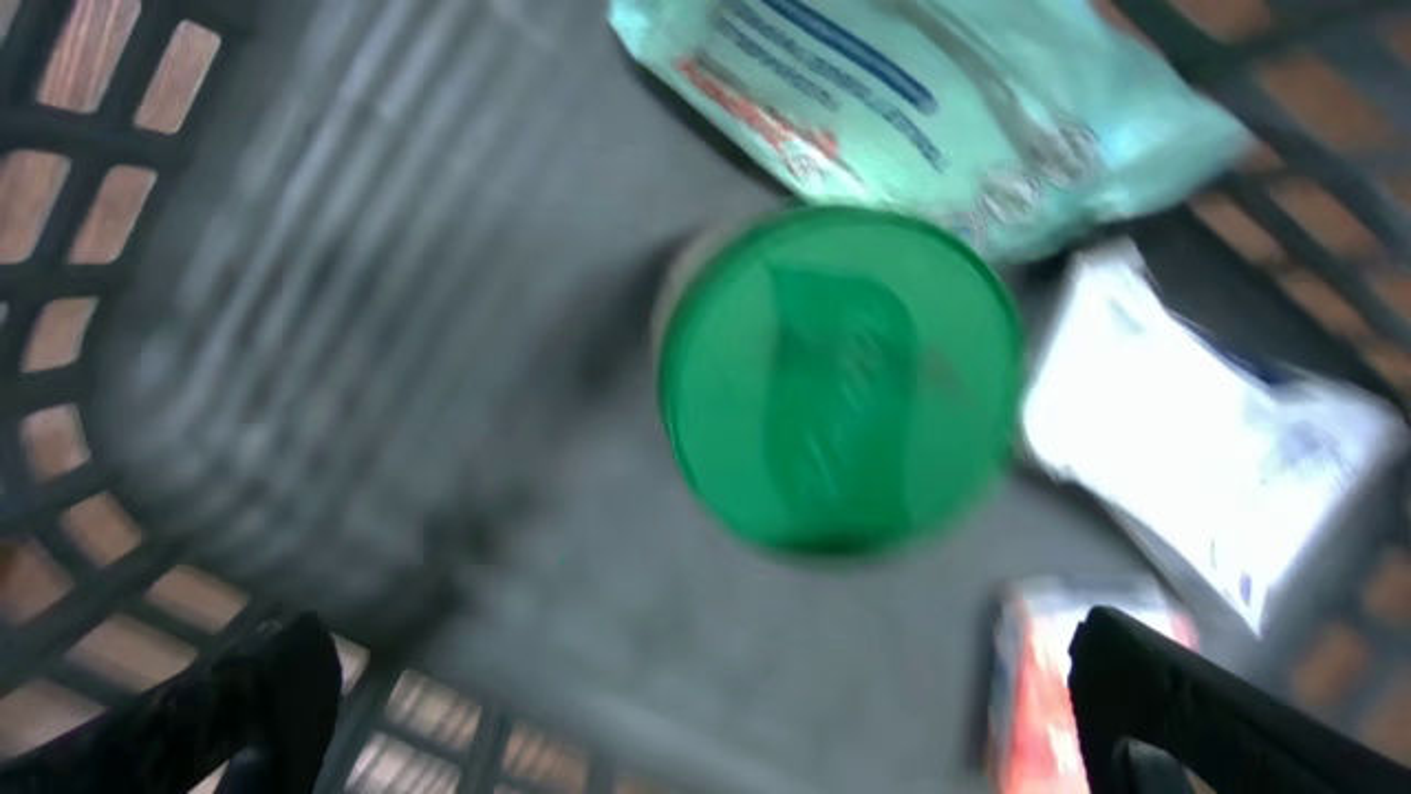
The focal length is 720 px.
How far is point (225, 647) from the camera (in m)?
0.188
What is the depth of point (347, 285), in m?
0.192
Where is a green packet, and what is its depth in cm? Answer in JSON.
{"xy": [982, 113], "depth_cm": 15.3}
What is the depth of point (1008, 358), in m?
0.125
